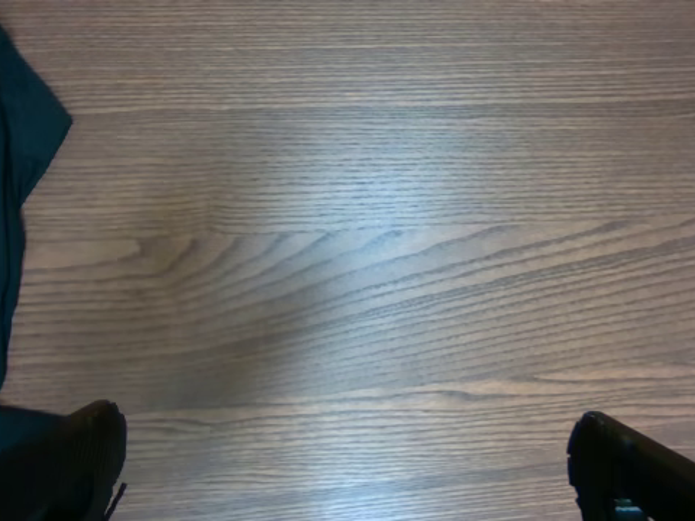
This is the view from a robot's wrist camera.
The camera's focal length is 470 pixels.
The spot at pixel (652, 421) and the spot at pixel (136, 445): which of them is farther from the lens?
Answer: spot at pixel (652, 421)
Let me know the depth of the spot at pixel (591, 379). [millimeters]
Answer: 377
For this image, is the spot at pixel (529, 235) less than 680 mm away from the camera? Reply YES or NO.
Answer: YES.
How far off is the spot at pixel (265, 103) from whoever took this picture (millimeters)?
Answer: 334
Estimate the distance between the camera and the spot at pixel (355, 89). [millimeters]
Answer: 342
From the camera, how far is the spot at pixel (566, 278) (millimeters)?
Answer: 370
